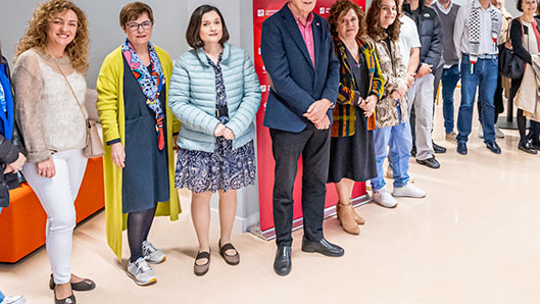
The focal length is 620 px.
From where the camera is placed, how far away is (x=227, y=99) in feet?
12.4

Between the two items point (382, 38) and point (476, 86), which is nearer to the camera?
point (382, 38)

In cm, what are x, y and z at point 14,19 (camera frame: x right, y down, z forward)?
(-323, -176, 869)

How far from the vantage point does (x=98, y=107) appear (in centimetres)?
369

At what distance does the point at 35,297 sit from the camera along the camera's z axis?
391 cm

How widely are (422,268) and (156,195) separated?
65.7 inches

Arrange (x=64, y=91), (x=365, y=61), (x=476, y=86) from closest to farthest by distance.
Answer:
1. (x=64, y=91)
2. (x=365, y=61)
3. (x=476, y=86)

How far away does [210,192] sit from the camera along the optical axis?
396cm

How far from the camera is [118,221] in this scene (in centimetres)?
396

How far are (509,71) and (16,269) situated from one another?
469 cm

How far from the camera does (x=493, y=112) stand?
250 inches

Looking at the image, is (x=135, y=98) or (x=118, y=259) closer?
(x=135, y=98)

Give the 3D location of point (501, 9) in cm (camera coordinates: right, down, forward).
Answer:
(251, -154, 630)

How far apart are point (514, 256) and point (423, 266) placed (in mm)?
634

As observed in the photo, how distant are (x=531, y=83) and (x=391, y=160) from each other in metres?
2.03

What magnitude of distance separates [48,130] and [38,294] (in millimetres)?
1051

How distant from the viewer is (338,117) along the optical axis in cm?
408

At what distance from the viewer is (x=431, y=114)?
5941mm

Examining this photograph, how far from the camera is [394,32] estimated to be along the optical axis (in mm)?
4524

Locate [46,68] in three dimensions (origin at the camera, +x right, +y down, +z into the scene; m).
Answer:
(-1.12, -0.45, 3.44)

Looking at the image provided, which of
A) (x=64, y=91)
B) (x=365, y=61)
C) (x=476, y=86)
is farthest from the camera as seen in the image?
(x=476, y=86)

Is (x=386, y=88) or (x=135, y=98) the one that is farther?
(x=386, y=88)

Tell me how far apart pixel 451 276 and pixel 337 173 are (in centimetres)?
101
